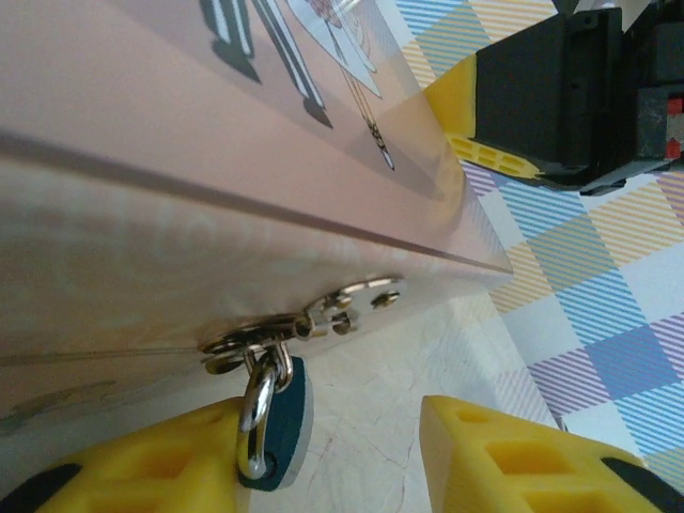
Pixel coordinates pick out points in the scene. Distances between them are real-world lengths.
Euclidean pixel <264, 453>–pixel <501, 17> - 0.69 metres
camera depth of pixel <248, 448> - 0.07 metres
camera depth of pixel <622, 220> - 0.57 metres
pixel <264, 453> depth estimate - 0.08 metres
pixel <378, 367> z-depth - 0.22 metres
